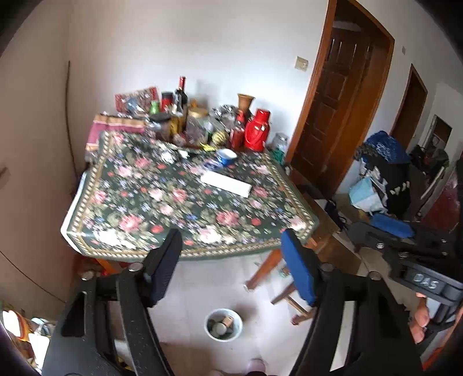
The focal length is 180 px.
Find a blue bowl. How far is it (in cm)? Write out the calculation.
Pixel: (225, 156)
Endpoints: (218, 149), (232, 162)
Apparent size = sqrt((232 - 218)**2 + (162 - 149)**2) = 19 px
Real size ~ 7.2 cm
Distance from the camera = focal length * real size / apparent size = 180 * 7.2 / 19 = 68.2 cm
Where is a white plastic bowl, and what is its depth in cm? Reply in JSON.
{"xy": [219, 313], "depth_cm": 70.0}
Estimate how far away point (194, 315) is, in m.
0.759
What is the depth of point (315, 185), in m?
1.923
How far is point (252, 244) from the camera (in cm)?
45.8
